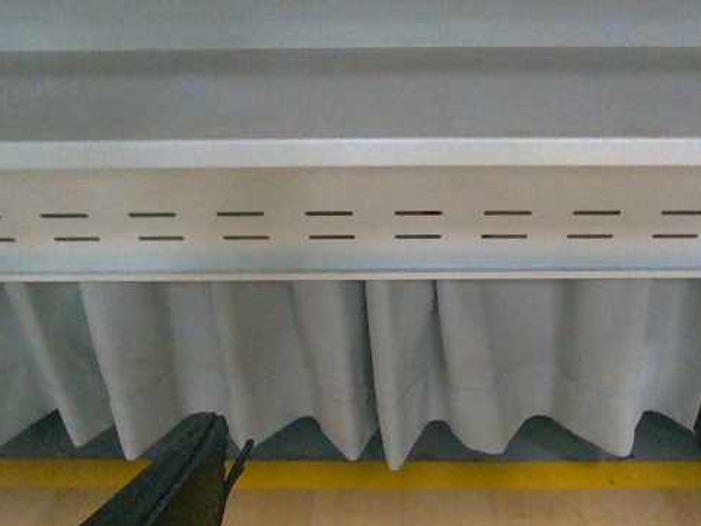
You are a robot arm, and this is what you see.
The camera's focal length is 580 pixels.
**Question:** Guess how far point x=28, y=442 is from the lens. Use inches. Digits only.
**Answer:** 35.5

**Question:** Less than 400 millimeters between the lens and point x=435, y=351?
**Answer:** nope

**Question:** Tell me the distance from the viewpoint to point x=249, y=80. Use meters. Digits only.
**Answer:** 0.522

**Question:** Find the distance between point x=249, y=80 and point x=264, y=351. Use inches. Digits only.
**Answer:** 14.4

